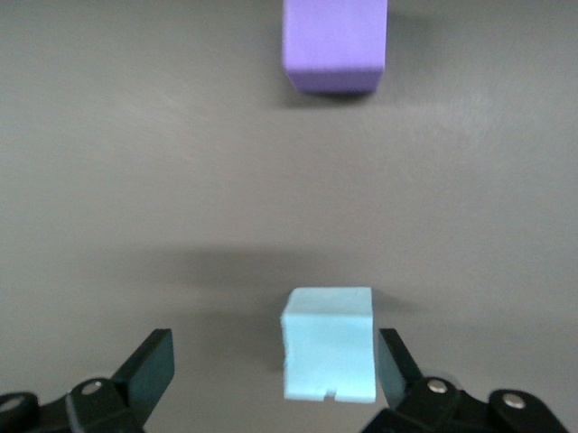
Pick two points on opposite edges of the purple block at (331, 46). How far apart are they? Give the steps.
Actual span ≈ 6.2 cm
Edges: (284, 46), (385, 46)
Span in the image = 385 − 284 = 101 px
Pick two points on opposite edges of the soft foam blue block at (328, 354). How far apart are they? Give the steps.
Actual span ≈ 7.8 cm
Edges: (325, 287), (330, 395)
Span in the image = √((330 − 325)² + (395 − 287)²) = 108 px
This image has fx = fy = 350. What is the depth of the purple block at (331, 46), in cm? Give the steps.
Distance = focal length × actual span / span in the image = 350 × 6.2 / 101 = 21.5 cm
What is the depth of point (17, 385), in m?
0.345
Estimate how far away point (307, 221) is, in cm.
28.4
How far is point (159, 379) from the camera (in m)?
0.137
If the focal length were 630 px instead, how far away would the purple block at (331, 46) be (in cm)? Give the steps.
Distance = focal length × actual span / span in the image = 630 × 6.2 / 101 = 38.7 cm
